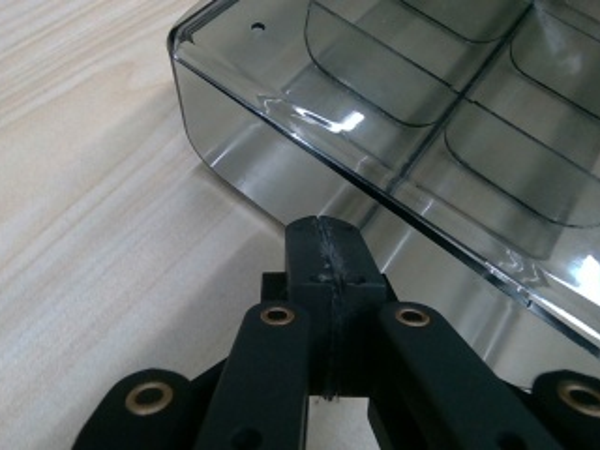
**Question:** Are the camera and the spot at (72, 409) separated by more than 5.3 centimeters? Answer yes or no.
**Answer:** Yes

**Question:** Tell me the distance from the camera to the spot at (428, 404). Report lengths in cm. Round it.
**Answer:** 5

**Question:** Which has the larger distance to the camera, the spot at (495, 21) or the spot at (27, 154)?
**Answer:** spot at (495, 21)

**Question:** Give the 3D distance separating the spot at (329, 287) and the spot at (495, 21). Report lengths in cm. Round it.
**Answer:** 17

**Question:** From where the camera stands, is the spot at (29, 23) or the spot at (587, 45) closer?
**Answer:** spot at (29, 23)

**Question:** What depth does the camera see the spot at (329, 287) at, in cm? Round it.
**Answer:** 8

